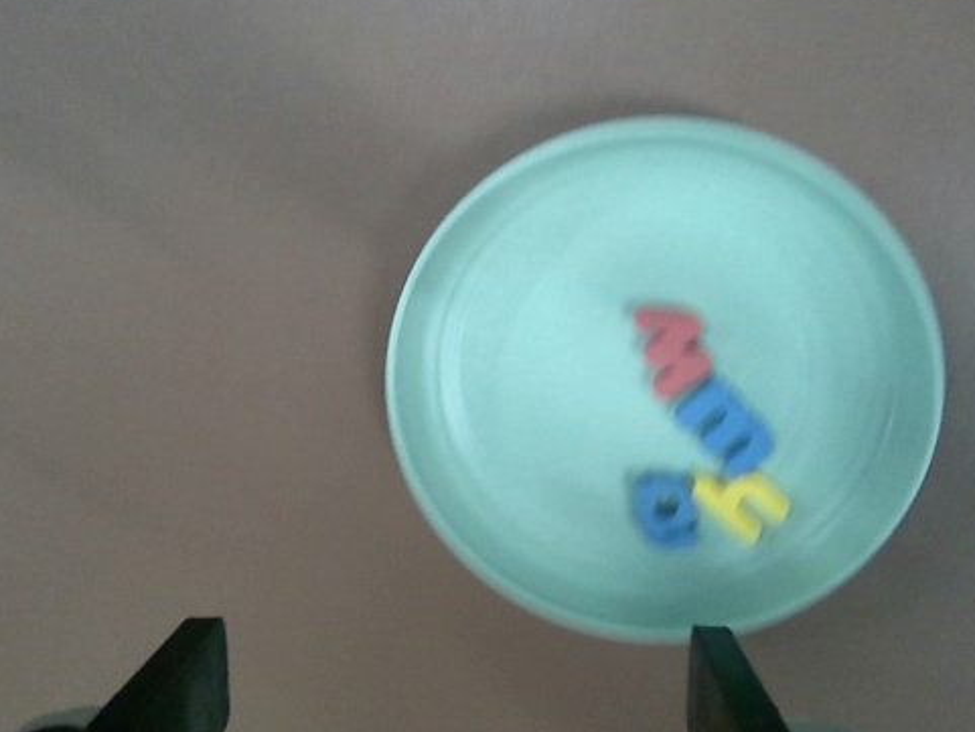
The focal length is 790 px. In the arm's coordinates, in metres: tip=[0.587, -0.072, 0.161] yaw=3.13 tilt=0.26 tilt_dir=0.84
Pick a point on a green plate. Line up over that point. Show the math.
Green plate: at (528, 414)
Going straight down, the gripper lands at: (552, 408)
Gap right in the picture ≈ -0.010 m
Gap up in the picture ≈ -0.003 m
Picture right, in the arm's axes = (cos(yaw), sin(yaw)) = (cos(3.13), sin(3.13)) = (-1.000, 0.012)
Picture up, in the arm's axes = (-sin(yaw), cos(yaw)) = (-0.012, -1.000)
Move = gap right × picture right + gap up × picture up = -0.010 × (-1.000, 0.012) + (-0.003) × (-0.012, -1.000) = (0.010, 0.003) m
Target = tip + move = (0.587, -0.072) + (0.010, 0.003) = (0.597, -0.069) m
Distance to move = √(0.010² + 0.003²) = 0.010 m
Already lined up (within 0.02 m)? 0.010 < 0.02, so yes
